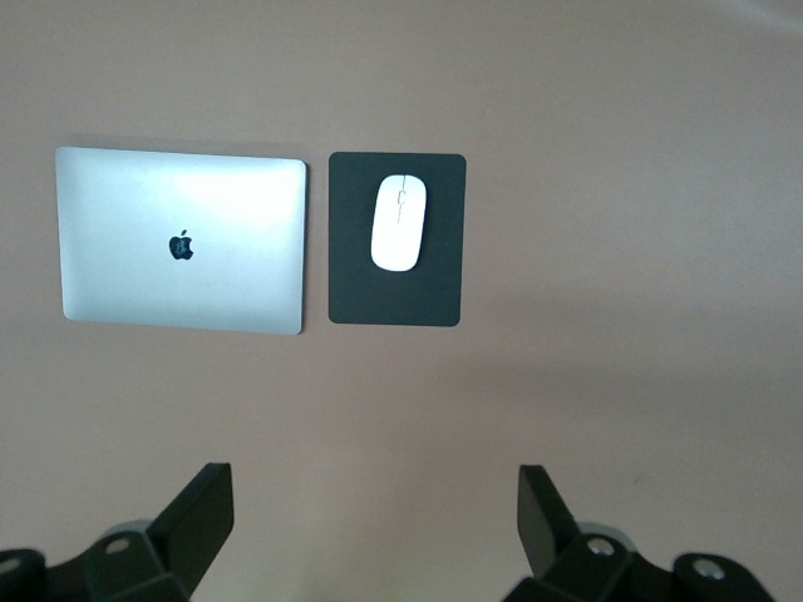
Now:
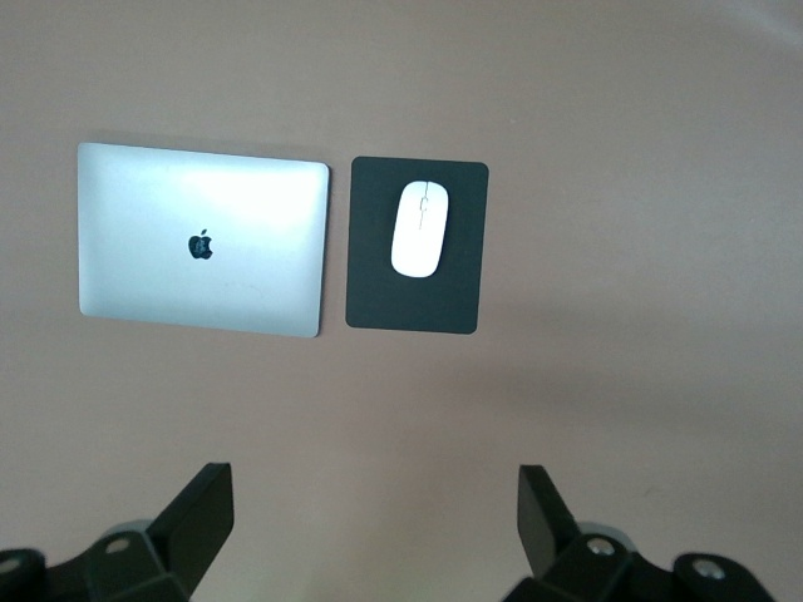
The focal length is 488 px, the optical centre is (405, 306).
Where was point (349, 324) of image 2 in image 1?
[332, 320]
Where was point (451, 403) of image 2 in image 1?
[436, 396]
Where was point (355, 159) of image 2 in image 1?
[332, 155]
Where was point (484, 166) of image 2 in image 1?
[462, 157]
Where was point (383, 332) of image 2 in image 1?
[366, 328]
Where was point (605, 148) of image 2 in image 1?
[582, 136]
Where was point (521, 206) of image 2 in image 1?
[500, 196]
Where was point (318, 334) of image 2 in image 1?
[301, 331]
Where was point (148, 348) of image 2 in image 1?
[133, 350]
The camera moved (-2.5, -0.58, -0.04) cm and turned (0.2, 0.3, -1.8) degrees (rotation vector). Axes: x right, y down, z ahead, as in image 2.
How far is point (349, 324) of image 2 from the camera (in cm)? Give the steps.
In image 1: (332, 320)
Lens distortion: small
Corrected for the turn = (332, 320) rotated by (-0.2, -0.3, 1.8) degrees = (329, 319)
Parallax in x = 329 − 349 = -20 px
Pixels from centre = 329 − 405 = -76 px
Depth = (focal length × move right − pixels from centre × move ahead) ÷ parallax = (488 × (-2.5) − (-76) × (-0.04)) ÷ (-20) = (-1220 − 3.04) ÷ (-20) = -1223.04 ÷ (-20) = 61.2 cm
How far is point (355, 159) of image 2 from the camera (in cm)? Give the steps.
In image 1: (332, 155)
Lens distortion: small
Corrected for the turn = (332, 155) rotated by (-0.2, -0.3, 1.8) degrees = (334, 154)
Parallax in x = 334 − 355 = -21 px
Pixels from centre = 334 − 405 = -71 px
Depth = (focal length × move right − pixels from centre × move ahead) ÷ parallax = (488 × (-2.5) − (-71) × (-0.04)) ÷ (-21) = (-1220 − 2.84) ÷ (-21) = -1222.84 ÷ (-21) = 58.2 cm
